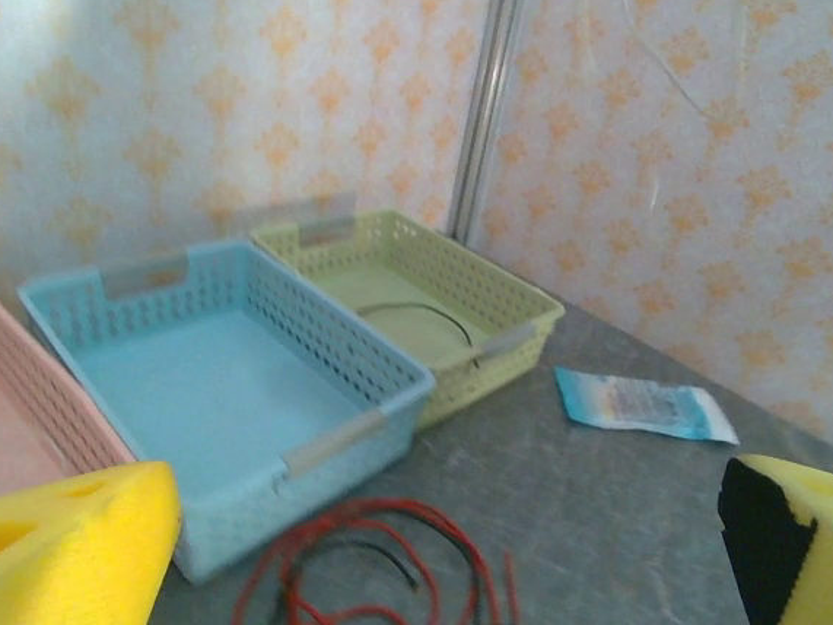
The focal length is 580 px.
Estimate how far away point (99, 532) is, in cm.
7.6
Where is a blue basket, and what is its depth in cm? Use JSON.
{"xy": [218, 361], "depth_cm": 54.7}
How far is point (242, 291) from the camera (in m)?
0.617
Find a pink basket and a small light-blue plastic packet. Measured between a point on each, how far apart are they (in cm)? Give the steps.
Pink basket: pixel (43, 428), depth ~ 42.2 cm
Small light-blue plastic packet: pixel (610, 402), depth ~ 59.3 cm
Difference across the image ~ 47.2 cm
Depth difference = 59.3 - 42.2 = 17.1 cm
Straight-line distance = sqrt(difference across the image**2 + depth difference**2) = sqrt(47.2**2 + 17.1**2) = 50.2 cm
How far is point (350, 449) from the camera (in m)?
0.407
